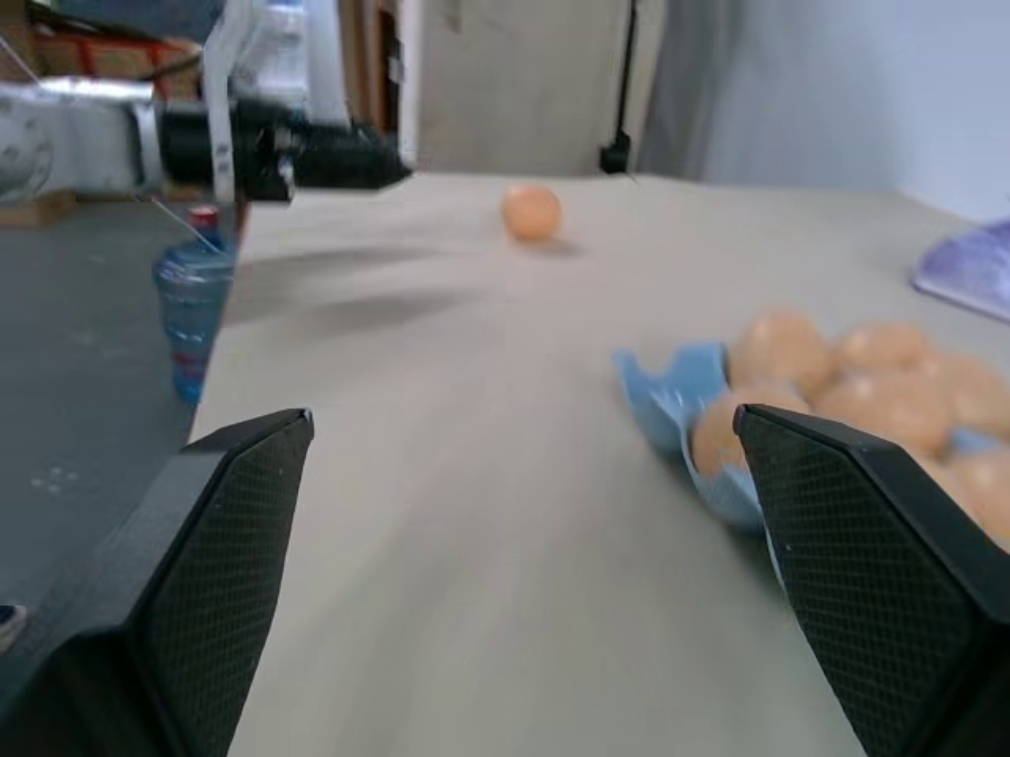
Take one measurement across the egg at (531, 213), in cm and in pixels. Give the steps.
True size ≈ 4.7 cm
Opposite edges: (502, 213), (562, 213)
Size in pixels = 562 - 502 = 60 px
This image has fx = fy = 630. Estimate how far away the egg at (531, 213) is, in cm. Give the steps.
Depth = focal length × true size / size in pixels = 630 × 4.7 / 60 = 49.4 cm
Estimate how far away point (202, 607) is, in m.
0.06
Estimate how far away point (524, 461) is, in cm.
24.3
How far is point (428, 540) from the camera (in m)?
0.20
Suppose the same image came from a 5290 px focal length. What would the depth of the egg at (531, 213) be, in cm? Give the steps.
Depth = focal length × true size / size in pixels = 5290 × 4.7 / 60 = 414.4 cm
